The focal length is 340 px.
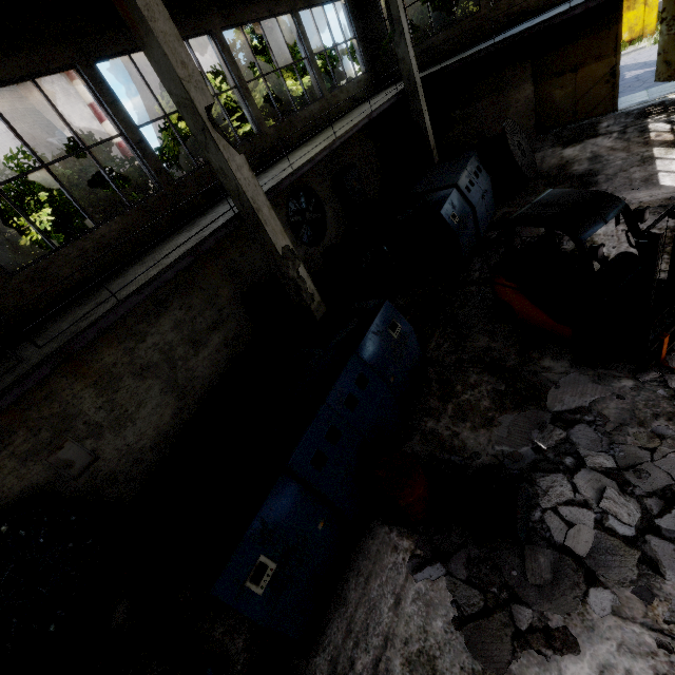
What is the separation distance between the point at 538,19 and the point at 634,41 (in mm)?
16530

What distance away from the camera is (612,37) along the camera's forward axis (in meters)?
12.0

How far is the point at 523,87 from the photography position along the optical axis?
541 inches

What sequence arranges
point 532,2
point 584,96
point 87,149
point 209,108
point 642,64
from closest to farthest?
point 209,108, point 87,149, point 532,2, point 584,96, point 642,64

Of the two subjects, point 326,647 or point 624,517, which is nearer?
point 624,517

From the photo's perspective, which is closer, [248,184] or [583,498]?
[583,498]

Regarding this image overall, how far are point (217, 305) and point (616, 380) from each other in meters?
9.01

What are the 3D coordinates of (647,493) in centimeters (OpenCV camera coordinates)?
(379, 191, 414)

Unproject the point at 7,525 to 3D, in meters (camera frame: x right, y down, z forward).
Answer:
(-5.47, 3.12, 5.60)

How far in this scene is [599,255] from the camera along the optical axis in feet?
15.7

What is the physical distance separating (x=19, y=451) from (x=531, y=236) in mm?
12157

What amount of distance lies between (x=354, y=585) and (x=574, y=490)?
316cm

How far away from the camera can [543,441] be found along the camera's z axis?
503 cm

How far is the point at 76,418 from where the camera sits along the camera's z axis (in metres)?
7.00

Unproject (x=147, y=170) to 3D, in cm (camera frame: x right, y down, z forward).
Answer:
(-453, -398, 804)

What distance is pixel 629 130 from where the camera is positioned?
11586mm

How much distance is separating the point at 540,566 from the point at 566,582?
300 mm

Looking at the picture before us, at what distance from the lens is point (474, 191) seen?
9820 millimetres

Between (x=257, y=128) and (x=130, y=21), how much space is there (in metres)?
5.64

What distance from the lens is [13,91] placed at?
184 feet

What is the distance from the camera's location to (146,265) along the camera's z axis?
677 centimetres

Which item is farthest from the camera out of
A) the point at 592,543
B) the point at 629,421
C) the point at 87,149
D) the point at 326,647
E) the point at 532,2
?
the point at 532,2

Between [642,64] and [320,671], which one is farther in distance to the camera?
[642,64]
